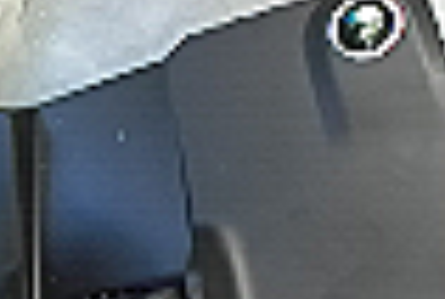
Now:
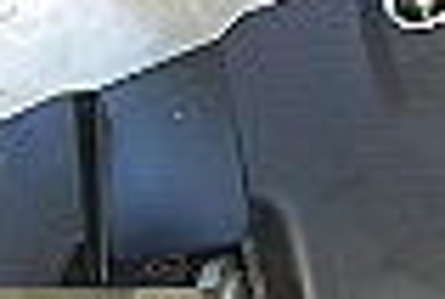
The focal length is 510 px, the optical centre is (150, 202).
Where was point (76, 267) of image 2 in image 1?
[7, 296]
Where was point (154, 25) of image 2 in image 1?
[100, 42]
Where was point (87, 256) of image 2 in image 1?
[19, 282]
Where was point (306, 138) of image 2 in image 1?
[252, 165]
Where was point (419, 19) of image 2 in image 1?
[363, 48]
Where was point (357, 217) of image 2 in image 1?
[302, 248]
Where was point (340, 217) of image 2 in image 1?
[285, 247]
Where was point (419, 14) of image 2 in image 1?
[363, 42]
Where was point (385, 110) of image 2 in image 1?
[330, 138]
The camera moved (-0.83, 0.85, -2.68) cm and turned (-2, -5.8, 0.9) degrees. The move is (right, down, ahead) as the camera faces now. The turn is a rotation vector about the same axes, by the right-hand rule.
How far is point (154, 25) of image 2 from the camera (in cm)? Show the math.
Same point in image 1: (100, 42)
Lens distortion: small
Corrected for the turn = (100, 42) rotated by (2, 5.8, -0.9) degrees = (149, 23)
Disparity in x = 149 - 154 = -5 px, too small to triangulate
Depth ~ 82.3 cm
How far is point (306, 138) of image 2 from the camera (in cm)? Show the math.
Same point in image 1: (252, 165)
Lens distortion: small
Corrected for the turn = (252, 165) rotated by (2, 5.8, -0.9) degrees = (307, 144)
Disparity in y = 144 - 138 = 6 px, too small to triangulate
Depth ~ 45.1 cm
